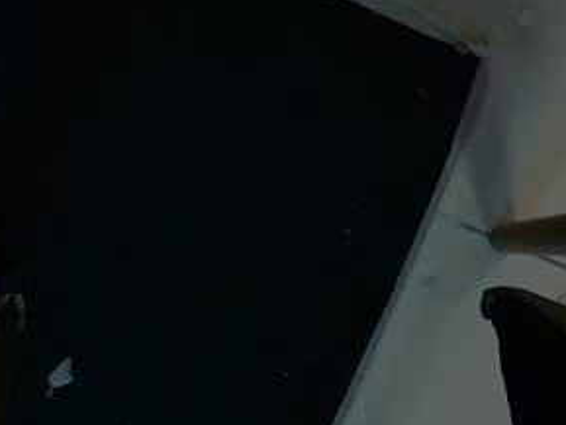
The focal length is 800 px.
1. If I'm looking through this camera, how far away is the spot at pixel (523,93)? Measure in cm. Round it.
67cm.
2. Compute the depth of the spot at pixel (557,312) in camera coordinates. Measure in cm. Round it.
10cm.
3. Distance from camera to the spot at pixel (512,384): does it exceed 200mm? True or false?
False.
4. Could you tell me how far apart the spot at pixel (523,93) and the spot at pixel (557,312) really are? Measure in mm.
603mm.
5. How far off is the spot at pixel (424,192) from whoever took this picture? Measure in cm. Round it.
68cm.
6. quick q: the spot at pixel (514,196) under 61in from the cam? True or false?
True.
